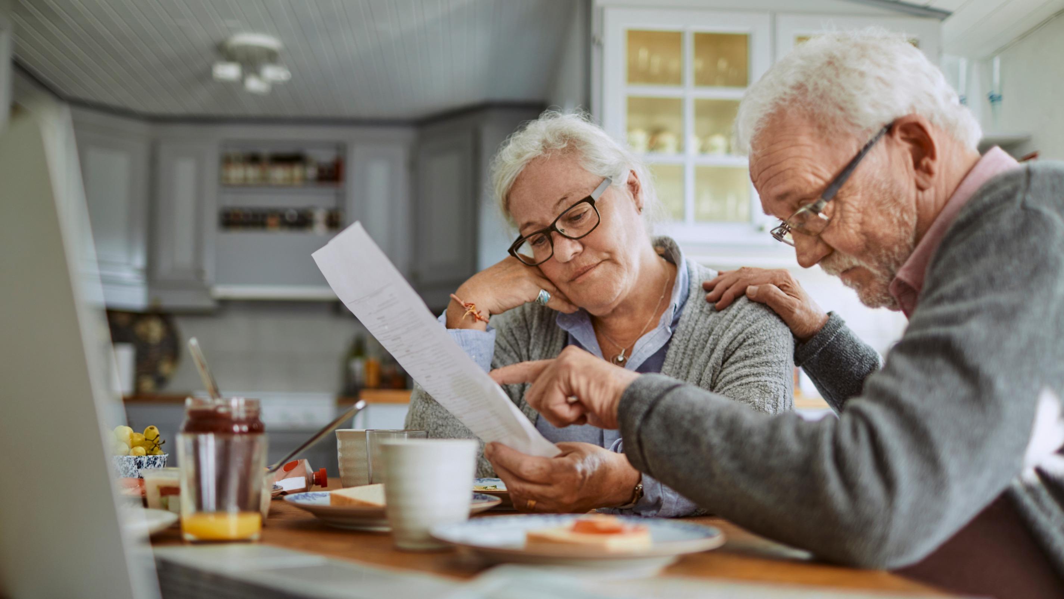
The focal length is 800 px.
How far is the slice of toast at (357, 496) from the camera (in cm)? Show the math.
Edges: (329, 497), (385, 495)
True size ≈ 5.6 cm
Size in the image = √((385 − 329)² + (497 − 495)²) = 56 px
Distance = focal length × true size / size in the image = 800 × 5.6 / 56 = 80.0 cm
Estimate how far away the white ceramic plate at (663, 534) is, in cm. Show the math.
Edges: (435, 538), (724, 541)
True size ≈ 22.1 cm
Size in the image = √((724 − 435)² + (541 − 538)²) = 289 px
Distance = focal length × true size / size in the image = 800 × 22.1 / 289 = 61.2 cm
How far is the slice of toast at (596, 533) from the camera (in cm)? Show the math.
Edges: (526, 532), (652, 539)
True size ≈ 9.1 cm
Size in the image = √((652 − 526)² + (539 − 532)²) = 126 px
Distance = focal length × true size / size in the image = 800 × 9.1 / 126 = 57.8 cm
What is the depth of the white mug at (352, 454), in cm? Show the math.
Edges: (350, 428), (354, 486)
True size ≈ 7.7 cm
Size in the image = √((354 − 350)² + (486 − 428)²) = 58 px
Distance = focal length × true size / size in the image = 800 × 7.7 / 58 = 106.2 cm
